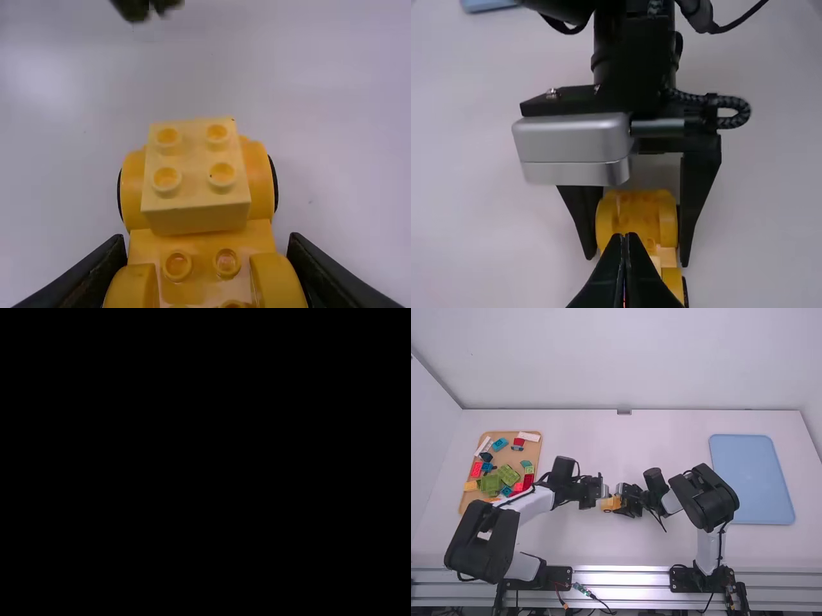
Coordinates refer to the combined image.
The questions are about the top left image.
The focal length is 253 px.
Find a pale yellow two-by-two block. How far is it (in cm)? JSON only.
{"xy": [195, 167], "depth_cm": 8.3}
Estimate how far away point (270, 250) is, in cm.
8.6
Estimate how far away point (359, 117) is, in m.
0.146
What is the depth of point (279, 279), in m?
0.073
